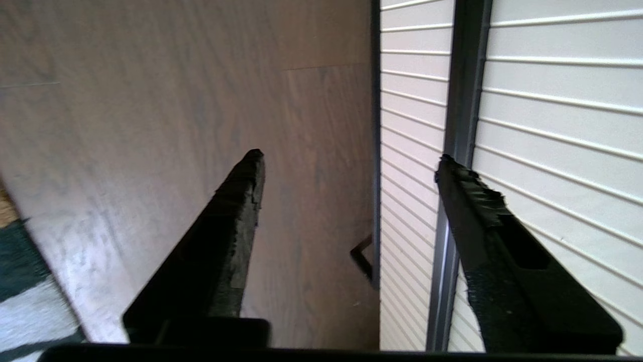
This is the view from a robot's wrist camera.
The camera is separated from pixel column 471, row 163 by 23.5 centimeters.
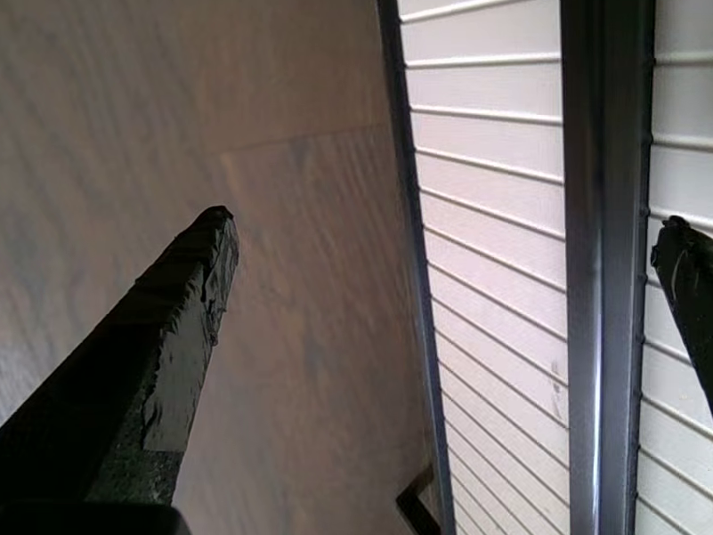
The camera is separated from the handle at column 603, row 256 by 17.0 centimeters.
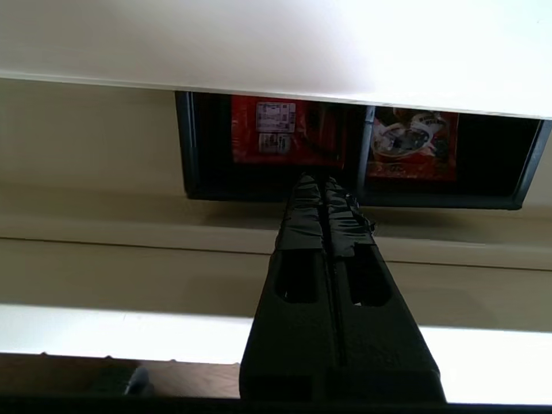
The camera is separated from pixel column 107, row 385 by 53.3 centimeters.
